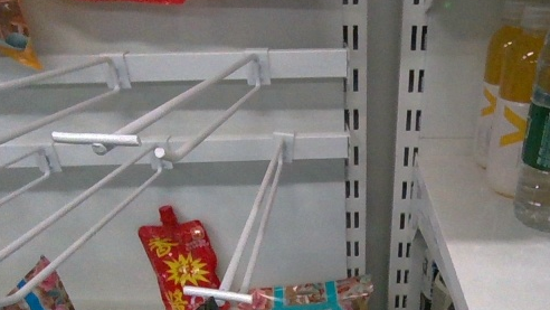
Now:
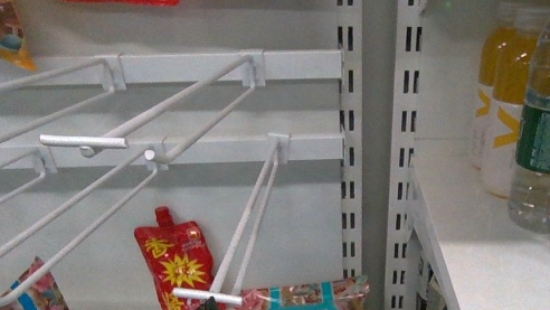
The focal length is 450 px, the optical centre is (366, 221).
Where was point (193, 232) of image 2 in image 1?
[198, 231]
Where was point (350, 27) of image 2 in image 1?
[355, 26]
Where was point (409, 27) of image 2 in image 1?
[415, 26]
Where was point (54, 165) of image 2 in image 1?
[58, 163]
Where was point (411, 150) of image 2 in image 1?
[416, 149]
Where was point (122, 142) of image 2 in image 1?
[134, 139]
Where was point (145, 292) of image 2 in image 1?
[149, 291]
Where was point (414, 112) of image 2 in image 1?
[418, 111]
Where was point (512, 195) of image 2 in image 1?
[518, 194]
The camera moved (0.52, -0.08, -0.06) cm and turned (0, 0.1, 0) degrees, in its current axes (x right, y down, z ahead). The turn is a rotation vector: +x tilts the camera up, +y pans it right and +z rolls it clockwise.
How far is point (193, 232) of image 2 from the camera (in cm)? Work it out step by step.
Match in image 1: (198, 231)
Lens distortion: small
Corrected for the turn = (198, 231) rotated by (0, -0.1, 0) degrees = (197, 231)
Shift in x = 197 - 193 = 4 px, too small to triangulate
Estimated depth: about 60.2 cm
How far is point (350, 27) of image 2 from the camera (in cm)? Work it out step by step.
Match in image 1: (355, 26)
Lens distortion: small
Corrected for the turn = (355, 26) rotated by (0, -0.1, 0) degrees = (354, 26)
Shift in x = 354 - 350 = 4 px, too small to triangulate
Estimated depth: about 50.9 cm
